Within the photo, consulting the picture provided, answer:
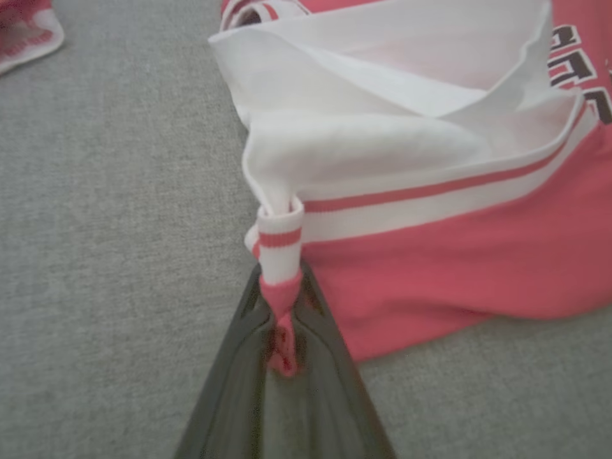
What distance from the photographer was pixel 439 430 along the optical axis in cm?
9.1

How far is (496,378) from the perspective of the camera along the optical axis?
3.97 inches

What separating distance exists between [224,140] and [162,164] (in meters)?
0.03

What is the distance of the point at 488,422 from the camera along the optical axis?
0.312 ft

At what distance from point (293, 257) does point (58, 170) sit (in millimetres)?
92

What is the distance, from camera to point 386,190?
0.10 meters

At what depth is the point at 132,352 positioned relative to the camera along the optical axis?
0.08 meters

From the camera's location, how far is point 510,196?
11.5 cm

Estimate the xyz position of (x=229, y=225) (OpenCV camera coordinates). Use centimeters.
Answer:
(-2.6, -0.1, 10.5)

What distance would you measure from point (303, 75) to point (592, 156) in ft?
0.39

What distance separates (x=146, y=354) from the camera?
0.08 metres

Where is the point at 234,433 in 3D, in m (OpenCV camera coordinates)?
(-0.013, 0.036, 0.052)

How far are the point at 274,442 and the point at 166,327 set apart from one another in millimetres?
44

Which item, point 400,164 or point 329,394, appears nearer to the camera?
point 329,394

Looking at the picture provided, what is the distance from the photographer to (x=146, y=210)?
0.10 metres

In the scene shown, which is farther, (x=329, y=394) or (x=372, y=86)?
(x=372, y=86)

